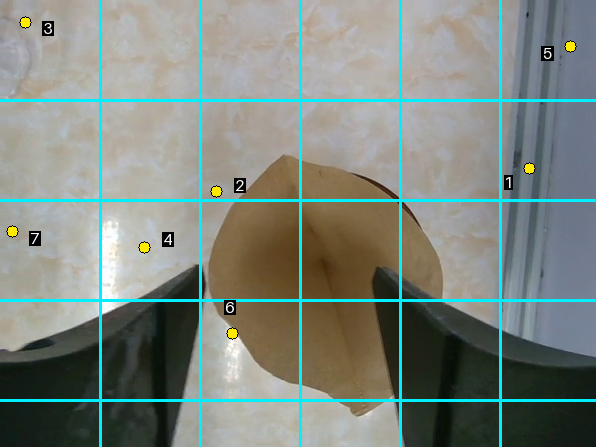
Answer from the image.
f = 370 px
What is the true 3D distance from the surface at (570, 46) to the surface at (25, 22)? I get 23.9 in.
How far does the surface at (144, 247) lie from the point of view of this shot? It's 16.3 in away.
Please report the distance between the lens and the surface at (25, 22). The depth is 16.3 in.
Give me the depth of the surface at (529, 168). 15.6 in, roughly.
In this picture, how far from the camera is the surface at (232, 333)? Roughly 16.2 in from the viewpoint.
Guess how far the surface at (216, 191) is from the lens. Close to 16.0 in.
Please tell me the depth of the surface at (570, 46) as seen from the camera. Roughly 15.2 in from the viewpoint.
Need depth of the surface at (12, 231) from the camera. Close to 16.6 in.
